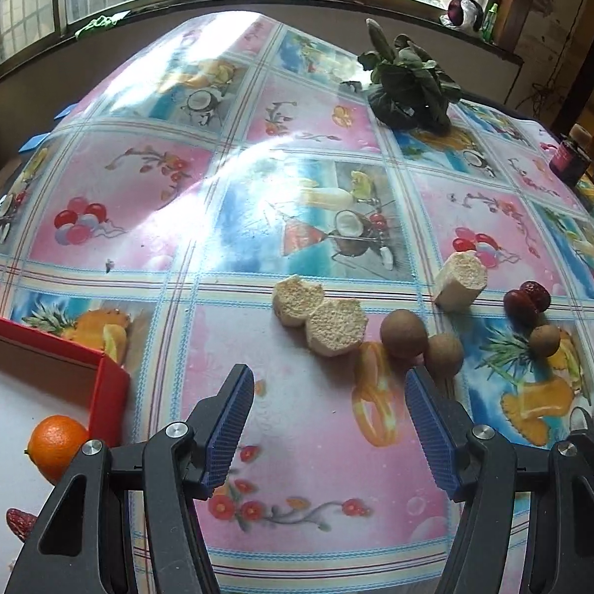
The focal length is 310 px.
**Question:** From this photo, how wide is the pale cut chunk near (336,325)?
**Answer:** 2.8 centimetres

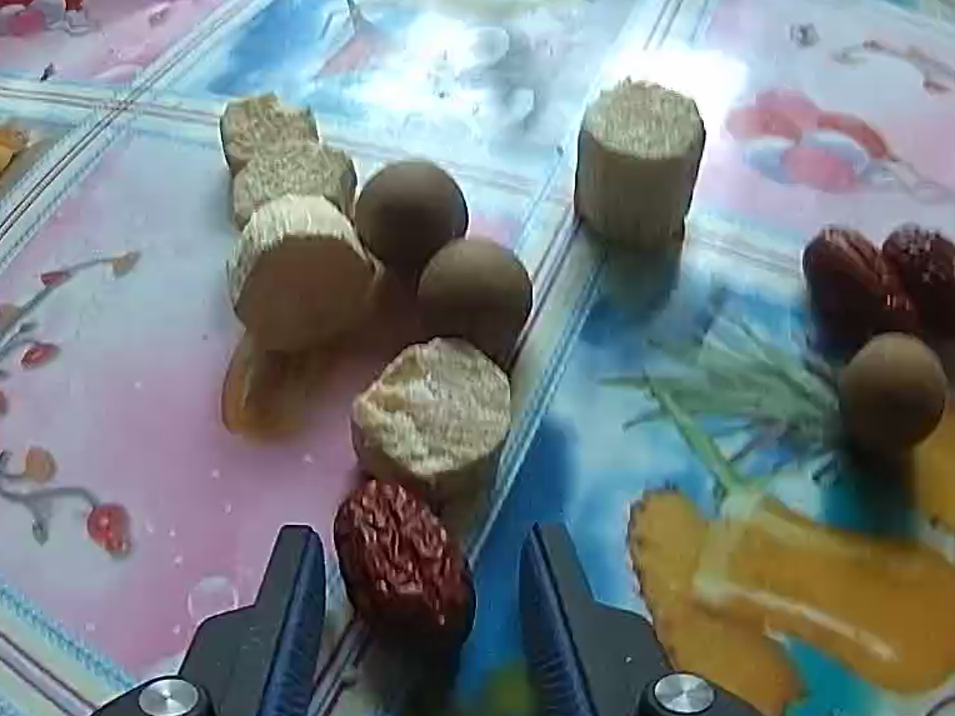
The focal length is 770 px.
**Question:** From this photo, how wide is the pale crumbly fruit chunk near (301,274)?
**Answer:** 2.7 centimetres

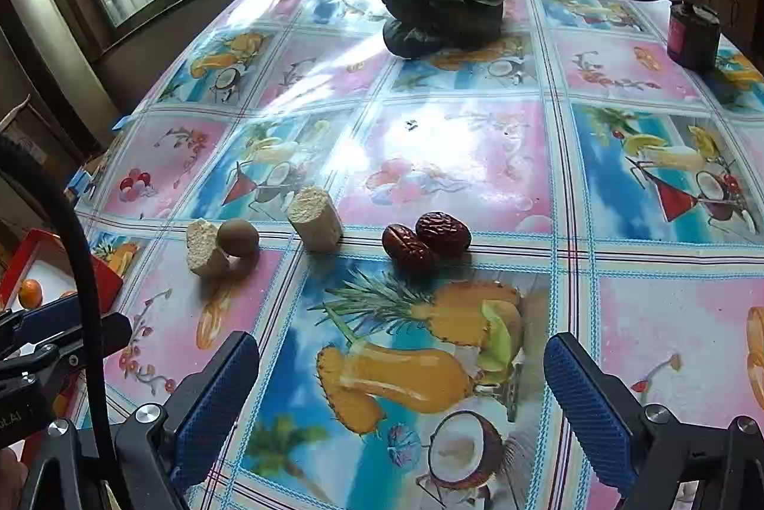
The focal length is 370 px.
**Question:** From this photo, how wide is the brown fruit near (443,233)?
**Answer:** 1.9 centimetres

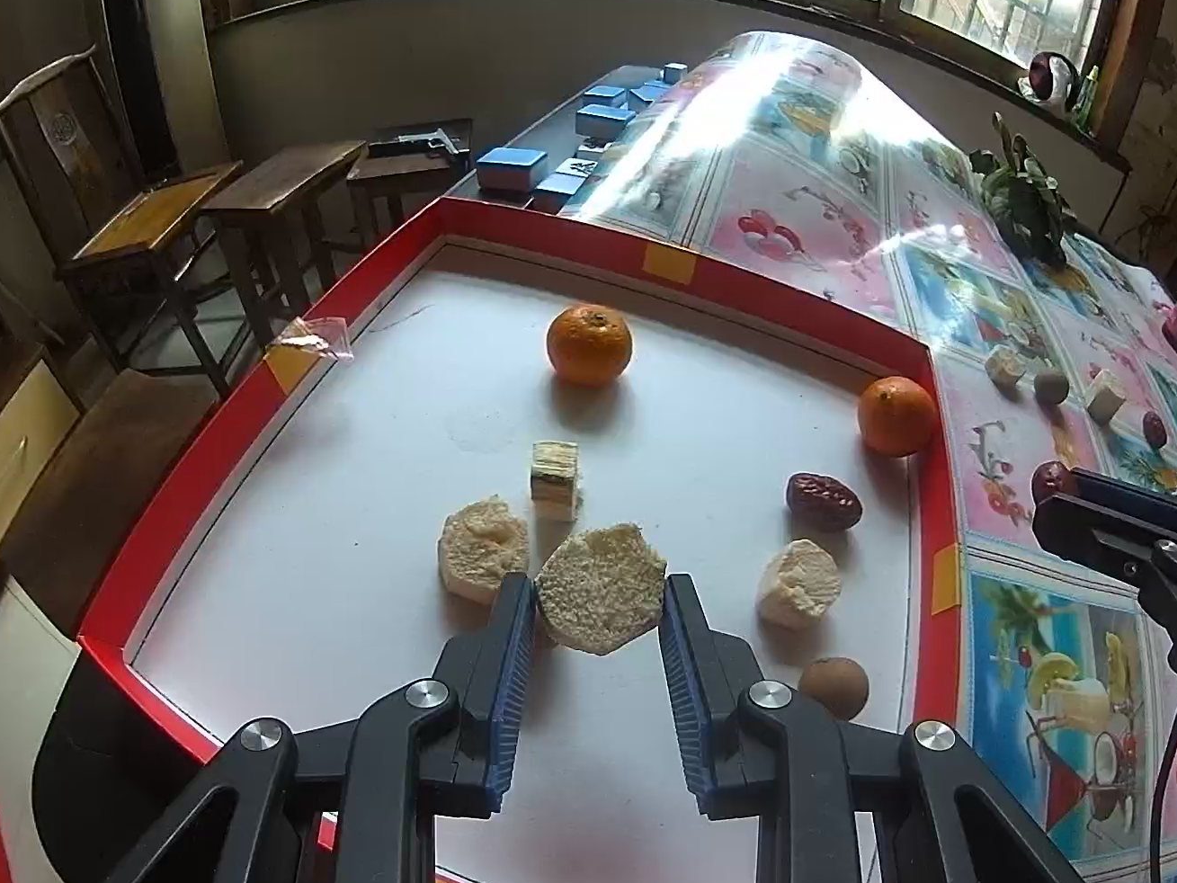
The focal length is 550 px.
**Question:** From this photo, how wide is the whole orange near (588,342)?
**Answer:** 3.2 centimetres

